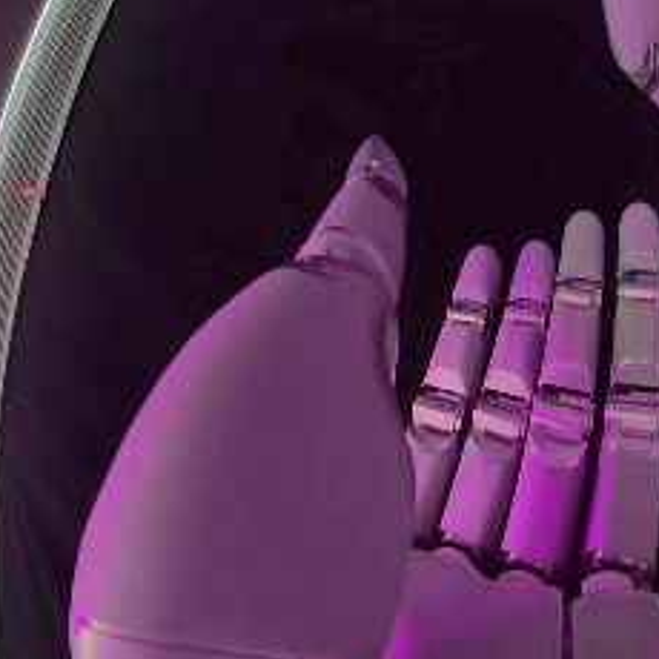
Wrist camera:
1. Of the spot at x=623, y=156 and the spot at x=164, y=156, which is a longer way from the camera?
The spot at x=164, y=156
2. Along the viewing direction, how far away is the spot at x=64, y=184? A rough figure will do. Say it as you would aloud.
One hundred four centimetres
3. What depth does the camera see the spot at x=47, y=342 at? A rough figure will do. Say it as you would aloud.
Ninety-five centimetres
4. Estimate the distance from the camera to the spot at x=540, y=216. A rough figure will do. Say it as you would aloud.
Fifty-four centimetres
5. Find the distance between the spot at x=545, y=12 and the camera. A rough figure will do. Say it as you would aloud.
Fifty-eight centimetres
